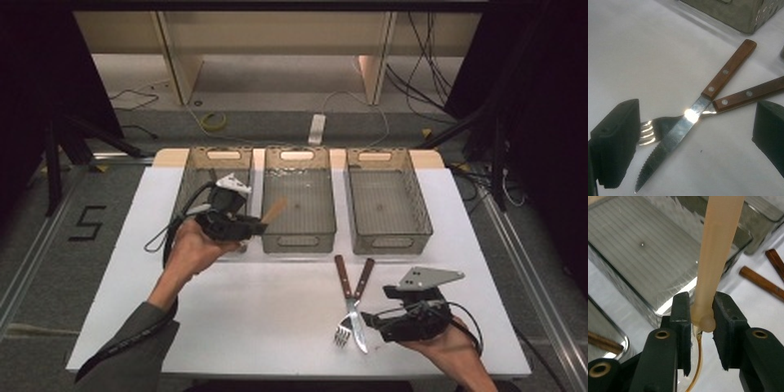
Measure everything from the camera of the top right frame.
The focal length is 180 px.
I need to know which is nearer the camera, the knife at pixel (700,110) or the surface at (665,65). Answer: the knife at pixel (700,110)
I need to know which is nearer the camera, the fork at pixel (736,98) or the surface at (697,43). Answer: the fork at pixel (736,98)
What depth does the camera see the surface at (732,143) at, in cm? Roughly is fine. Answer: 17cm
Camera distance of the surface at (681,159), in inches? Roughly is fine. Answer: 6in
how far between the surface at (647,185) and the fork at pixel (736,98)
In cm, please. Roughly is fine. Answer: 12cm
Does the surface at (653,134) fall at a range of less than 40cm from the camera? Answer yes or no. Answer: yes
